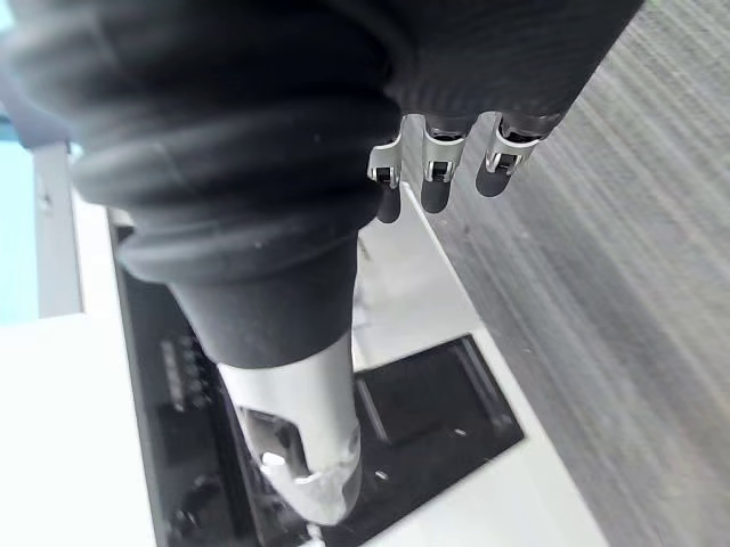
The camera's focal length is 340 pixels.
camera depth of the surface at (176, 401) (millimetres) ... 539
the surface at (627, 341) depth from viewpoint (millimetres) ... 614
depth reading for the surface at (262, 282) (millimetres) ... 62
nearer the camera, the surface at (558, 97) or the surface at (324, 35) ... surface at (324, 35)
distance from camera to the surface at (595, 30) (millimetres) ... 65
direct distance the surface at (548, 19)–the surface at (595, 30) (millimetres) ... 13
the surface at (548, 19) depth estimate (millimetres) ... 60
